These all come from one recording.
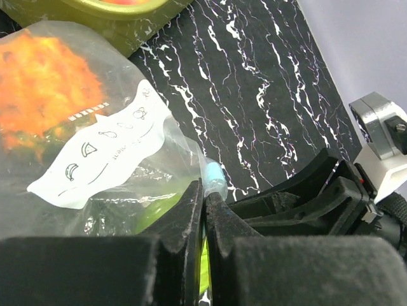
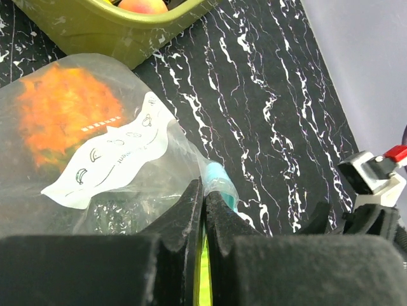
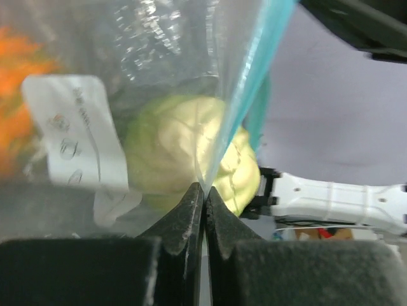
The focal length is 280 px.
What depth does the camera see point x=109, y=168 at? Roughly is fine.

14 centimeters

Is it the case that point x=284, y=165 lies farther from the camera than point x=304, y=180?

yes

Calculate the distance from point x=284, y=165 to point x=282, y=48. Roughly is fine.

31 centimeters

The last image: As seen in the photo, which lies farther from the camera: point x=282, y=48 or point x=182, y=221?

point x=282, y=48

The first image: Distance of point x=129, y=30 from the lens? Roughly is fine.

31 centimeters

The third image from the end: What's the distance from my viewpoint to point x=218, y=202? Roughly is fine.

11 centimeters

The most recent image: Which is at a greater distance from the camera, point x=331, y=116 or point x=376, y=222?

point x=331, y=116

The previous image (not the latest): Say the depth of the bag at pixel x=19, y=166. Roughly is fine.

26 centimeters

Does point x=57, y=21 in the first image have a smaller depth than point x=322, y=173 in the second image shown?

yes

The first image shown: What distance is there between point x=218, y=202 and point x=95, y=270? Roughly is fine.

8 centimeters

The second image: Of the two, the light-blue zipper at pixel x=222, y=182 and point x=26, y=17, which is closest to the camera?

the light-blue zipper at pixel x=222, y=182

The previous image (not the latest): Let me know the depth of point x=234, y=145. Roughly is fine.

48 centimeters

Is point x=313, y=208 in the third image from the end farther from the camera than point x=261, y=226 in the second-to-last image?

no

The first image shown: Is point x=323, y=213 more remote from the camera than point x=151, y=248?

yes

